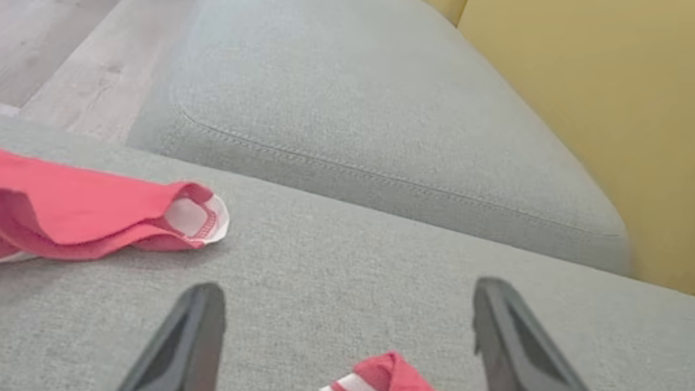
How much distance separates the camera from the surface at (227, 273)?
Roughly 32.5 centimetres from the viewpoint.
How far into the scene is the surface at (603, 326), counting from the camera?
40.2 centimetres or so.
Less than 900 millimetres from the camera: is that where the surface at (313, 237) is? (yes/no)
Yes.
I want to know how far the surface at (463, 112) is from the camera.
Maybe 78.2 centimetres.
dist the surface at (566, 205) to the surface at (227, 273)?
Estimated: 48.5 centimetres.
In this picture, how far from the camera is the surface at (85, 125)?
121.8 centimetres, roughly.
